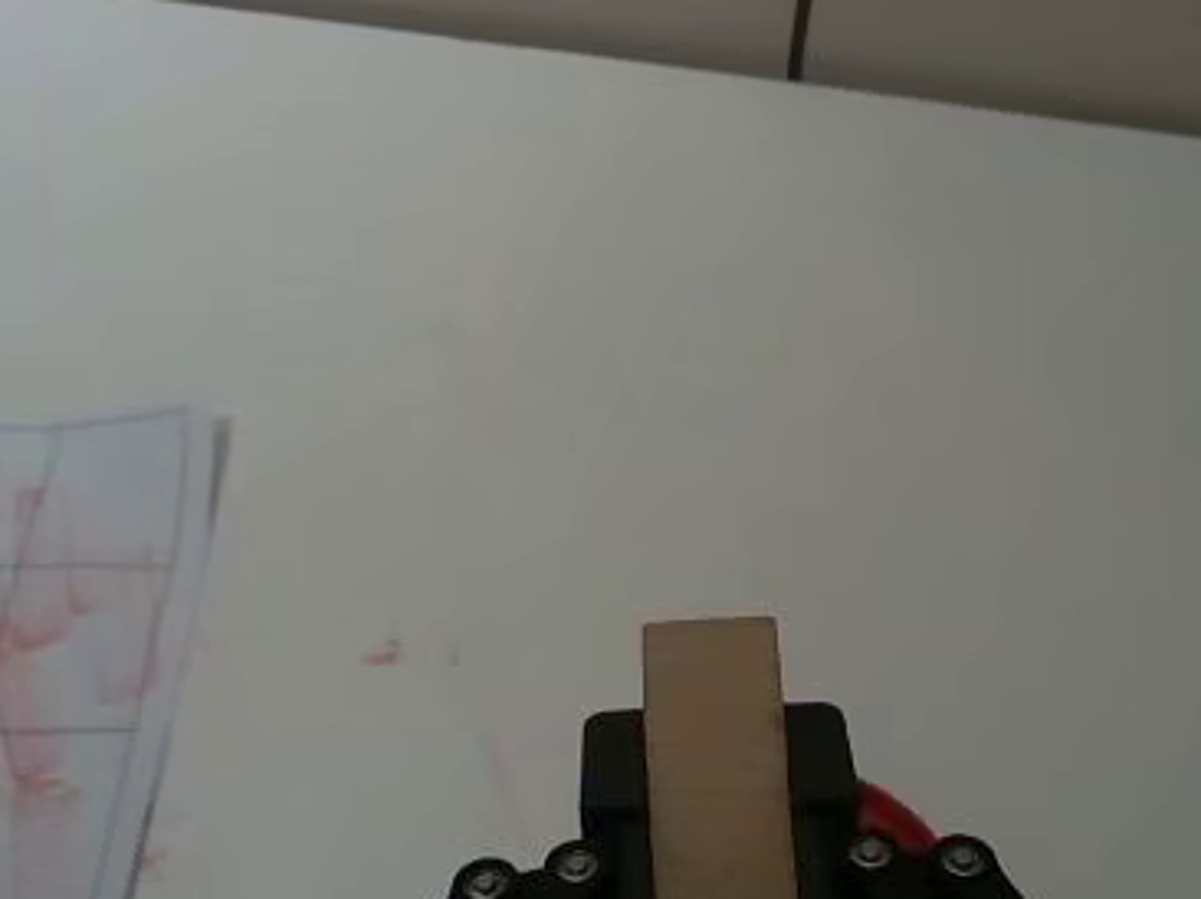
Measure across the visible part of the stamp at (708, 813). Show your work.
Real size ≈ 1.6 cm
Edges: (651, 816), (788, 809)
Size in pixels = √((788 - 651)² + (816 - 809)²) = 137 px
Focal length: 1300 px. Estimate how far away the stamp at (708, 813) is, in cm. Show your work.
Distance = focal length × real size / size in pixels = 1300 × 1.6 / 137 = 15.2 cm
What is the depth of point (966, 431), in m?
0.322
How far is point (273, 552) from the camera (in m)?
0.287
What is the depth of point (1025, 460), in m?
0.318
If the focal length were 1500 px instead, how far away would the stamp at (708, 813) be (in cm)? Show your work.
Distance = focal length × real size / size in pixels = 1500 × 1.6 / 137 = 17.5 cm
